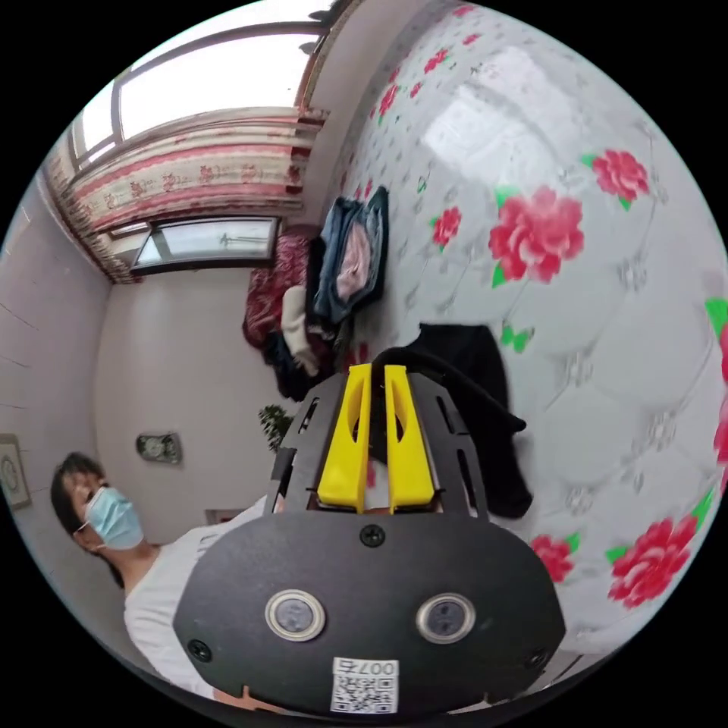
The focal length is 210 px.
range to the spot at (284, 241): 58.5 inches
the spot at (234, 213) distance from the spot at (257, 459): 78.2 inches
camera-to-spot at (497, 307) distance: 9.2 inches
